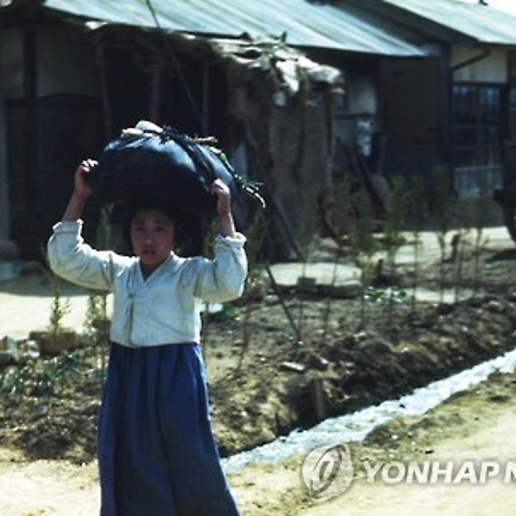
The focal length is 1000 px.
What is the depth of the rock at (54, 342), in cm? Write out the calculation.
Edges: (29, 338), (79, 335)
Physical span ≈ 33.7 cm
Apparent span = sqrt((79 - 29)^2 + (338 - 335)^2) = 50 px
Depth = focal length * physical span / apparent span = 1000 * 33.7 / 50 = 674.0 cm
